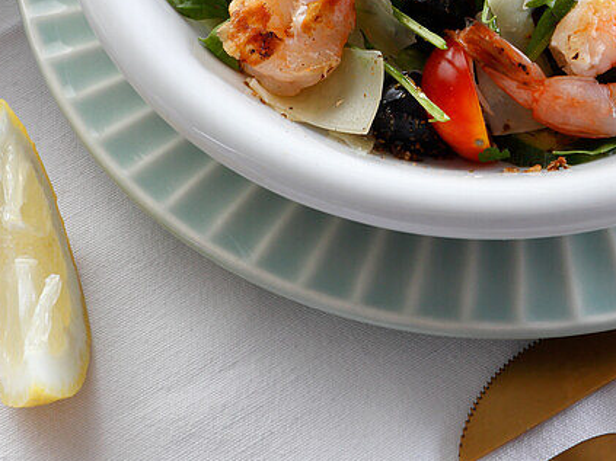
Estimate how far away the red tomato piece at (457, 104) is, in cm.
114.7
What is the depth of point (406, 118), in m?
1.146
